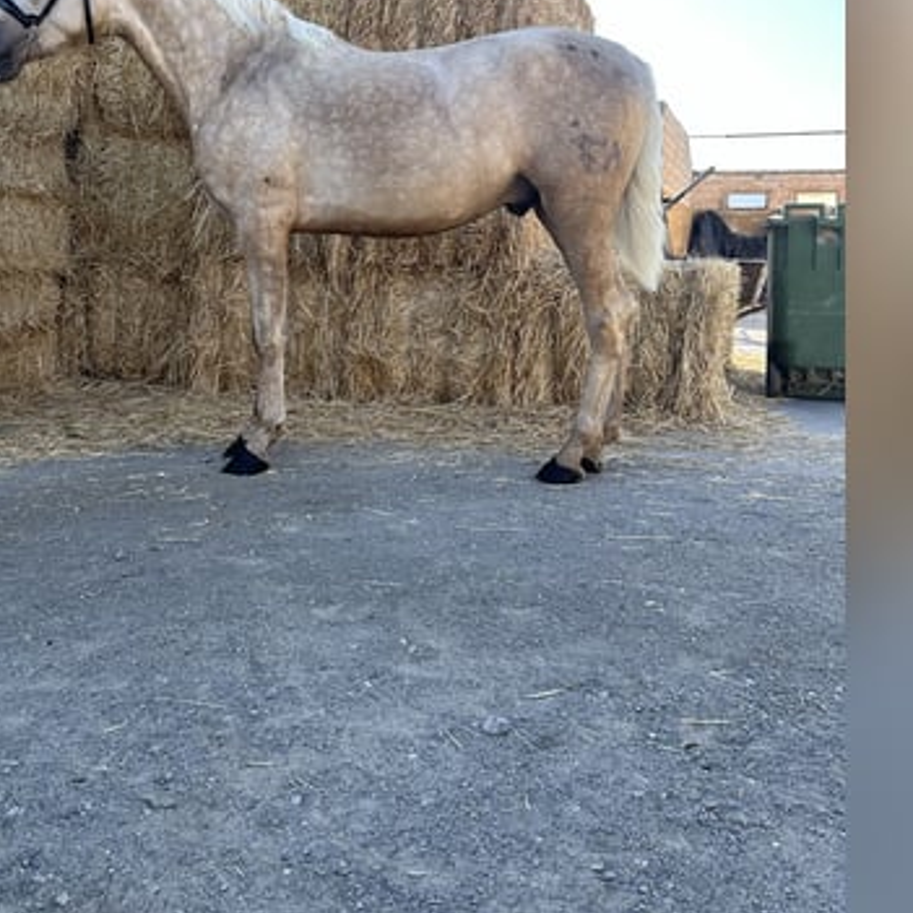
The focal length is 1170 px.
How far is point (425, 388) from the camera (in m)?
4.315
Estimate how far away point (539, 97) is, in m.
3.160
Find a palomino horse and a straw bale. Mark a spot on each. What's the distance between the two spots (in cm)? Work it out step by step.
Palomino horse: at (365, 133), depth ~ 321.0 cm
Straw bale: at (474, 336), depth ~ 425.8 cm
Offset across the image ~ 73.1 cm
Depth offset = 425.8 - 321.0 = 104.8 cm
Total distance = sqrt(offset across the image**2 + depth offset**2) = sqrt(73.1**2 + 104.8**2) = 127.8 cm
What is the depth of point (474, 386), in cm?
425.2
